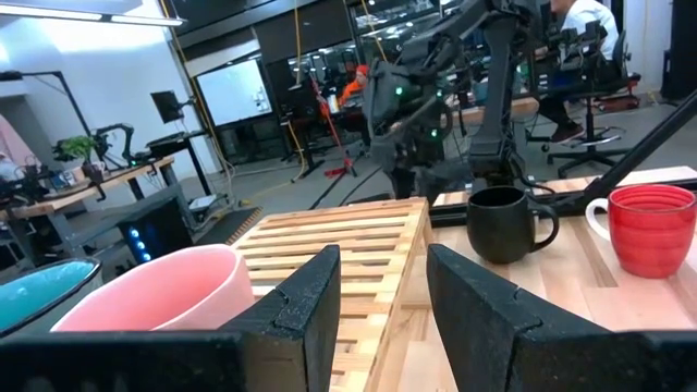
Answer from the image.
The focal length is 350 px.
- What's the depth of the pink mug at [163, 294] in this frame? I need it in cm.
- 21.4 cm
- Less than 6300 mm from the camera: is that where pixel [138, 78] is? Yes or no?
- yes
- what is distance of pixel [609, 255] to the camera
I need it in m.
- 0.549 m
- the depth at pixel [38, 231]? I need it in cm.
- 265.6 cm
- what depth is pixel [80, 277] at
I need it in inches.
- 10.3 in
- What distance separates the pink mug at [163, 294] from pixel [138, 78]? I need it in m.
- 5.497 m
